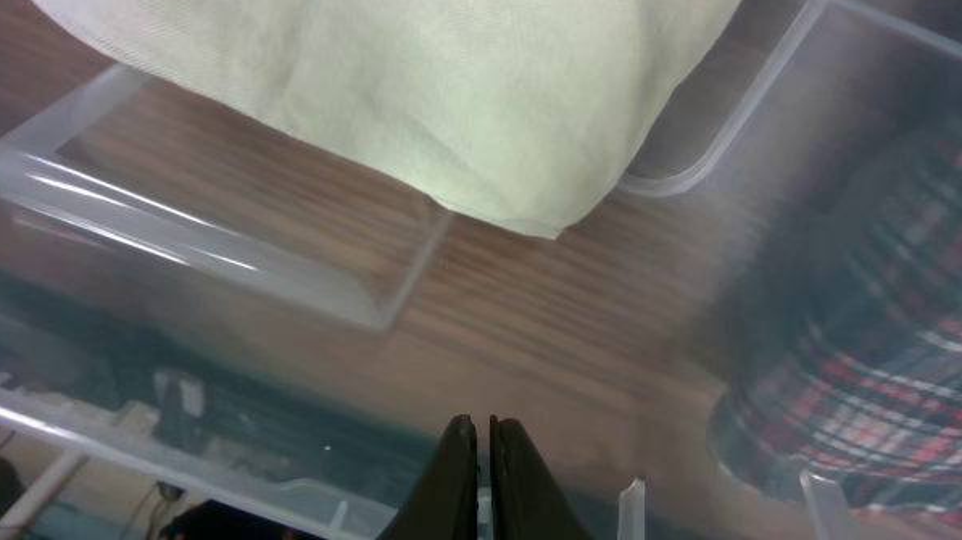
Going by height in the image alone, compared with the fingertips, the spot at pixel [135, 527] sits lower.
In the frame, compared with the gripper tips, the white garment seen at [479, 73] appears higher.
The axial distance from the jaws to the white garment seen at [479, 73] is 42 millimeters.
